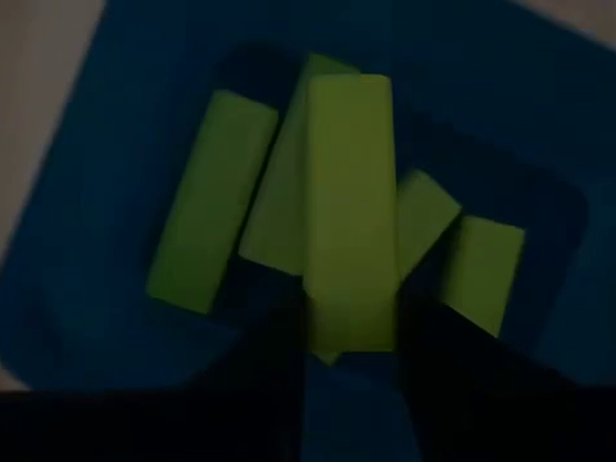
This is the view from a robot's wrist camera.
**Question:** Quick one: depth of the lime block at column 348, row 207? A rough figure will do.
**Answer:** The depth is 0.11 meters.

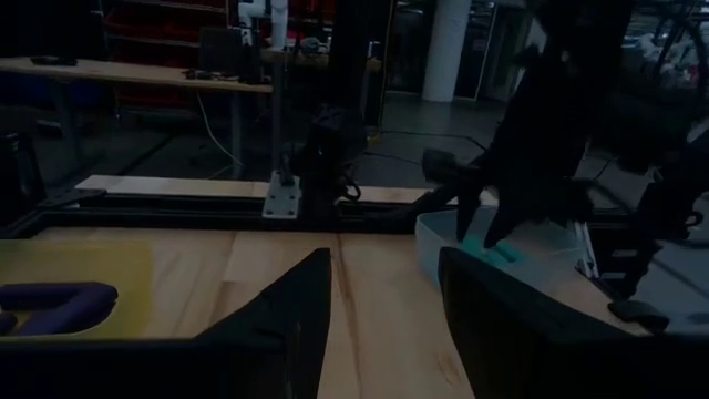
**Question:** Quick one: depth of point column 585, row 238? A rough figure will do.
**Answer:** The depth is 0.50 meters.

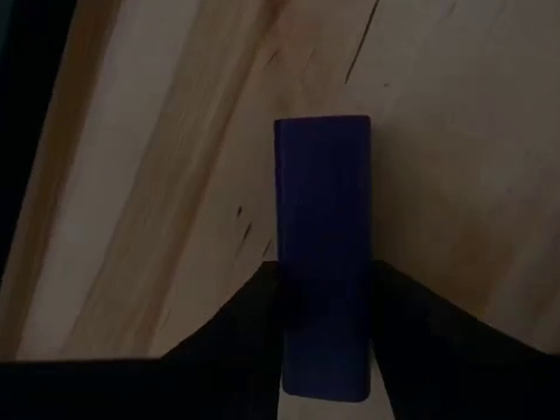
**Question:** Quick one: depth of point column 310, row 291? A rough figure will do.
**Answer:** The depth is 0.09 meters.

